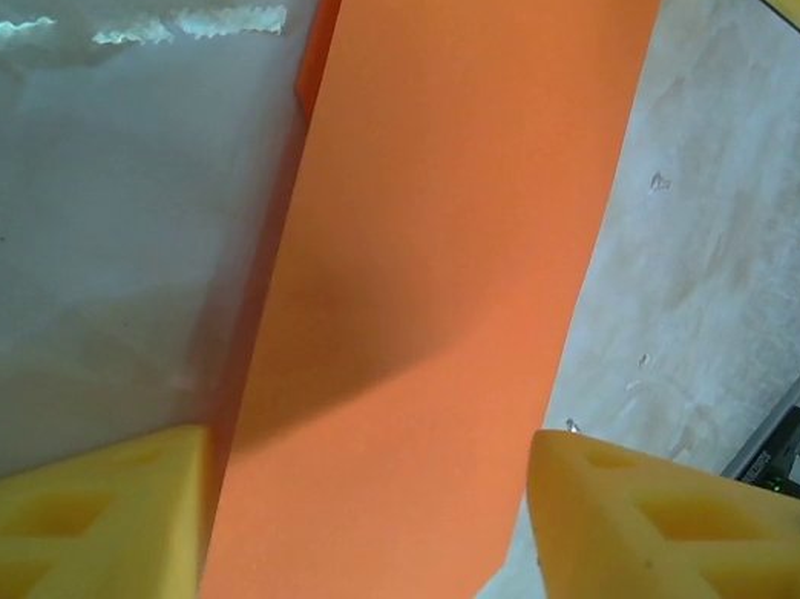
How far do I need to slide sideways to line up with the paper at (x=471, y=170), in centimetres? 1.9 centimeters to the right
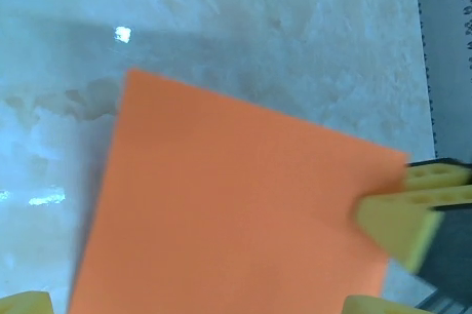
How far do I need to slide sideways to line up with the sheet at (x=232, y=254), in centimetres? 1.8 centimeters to the right
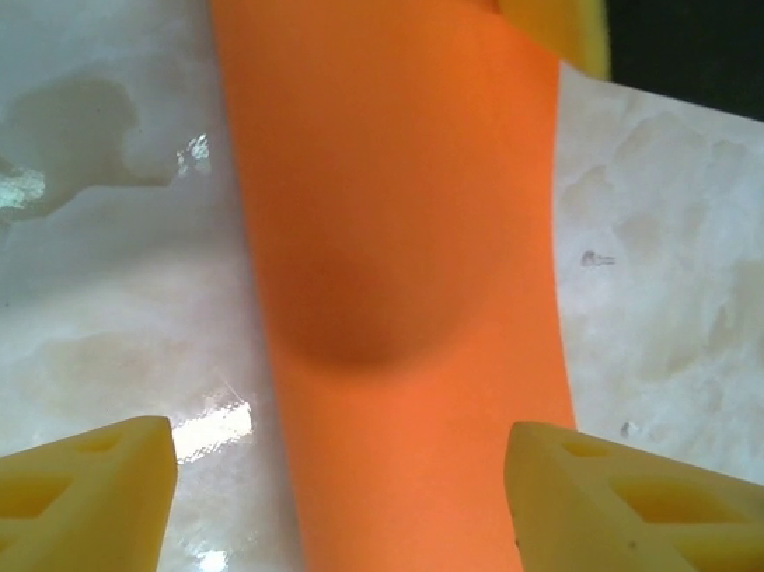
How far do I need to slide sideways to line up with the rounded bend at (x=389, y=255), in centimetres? 1.2 centimeters to the right
